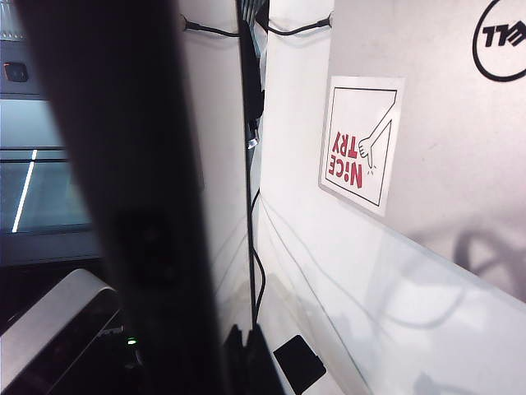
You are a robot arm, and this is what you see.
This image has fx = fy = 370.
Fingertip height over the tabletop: 0.156 meters.
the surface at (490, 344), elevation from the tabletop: 0.000 meters.
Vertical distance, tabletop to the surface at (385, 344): 0.000 meters.
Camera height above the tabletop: 0.178 meters.
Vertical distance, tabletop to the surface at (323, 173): 0.018 meters.
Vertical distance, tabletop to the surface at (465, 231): 0.018 meters.
